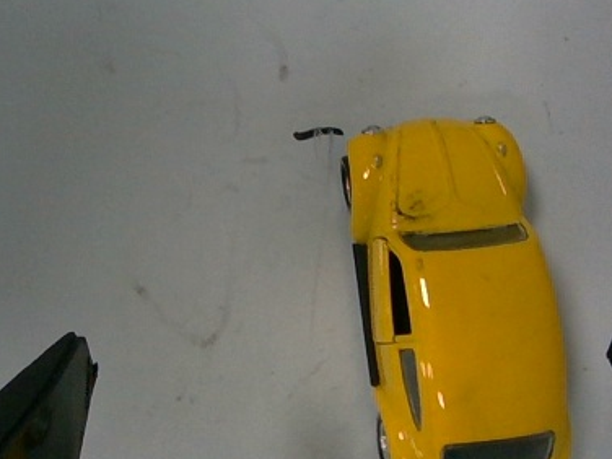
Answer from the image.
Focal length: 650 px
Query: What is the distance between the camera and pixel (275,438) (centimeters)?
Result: 18.0 cm
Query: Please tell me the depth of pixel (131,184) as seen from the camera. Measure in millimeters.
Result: 190 mm
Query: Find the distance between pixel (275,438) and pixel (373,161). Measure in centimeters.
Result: 8.0 cm
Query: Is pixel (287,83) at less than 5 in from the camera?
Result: no
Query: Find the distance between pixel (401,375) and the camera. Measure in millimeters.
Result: 152 mm
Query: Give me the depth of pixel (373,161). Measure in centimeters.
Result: 16.5 cm
